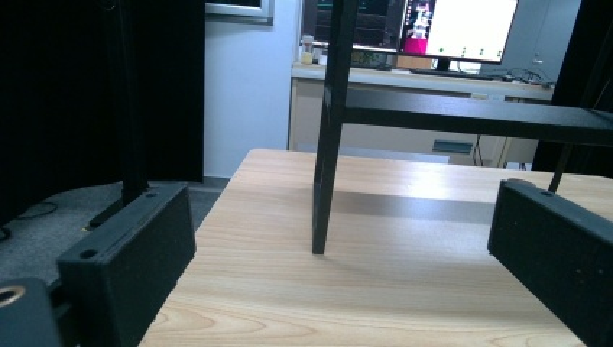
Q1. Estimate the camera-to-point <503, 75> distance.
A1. around 1743 mm

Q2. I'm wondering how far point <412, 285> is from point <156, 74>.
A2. around 1449 mm

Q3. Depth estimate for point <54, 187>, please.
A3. around 1433 mm

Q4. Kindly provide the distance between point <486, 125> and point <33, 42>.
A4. around 1584 mm

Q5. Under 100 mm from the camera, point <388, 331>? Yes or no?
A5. no

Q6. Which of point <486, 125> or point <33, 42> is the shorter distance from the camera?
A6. point <486, 125>

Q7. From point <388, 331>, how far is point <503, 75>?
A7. around 1946 mm

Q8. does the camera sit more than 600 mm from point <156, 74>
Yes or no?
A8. yes

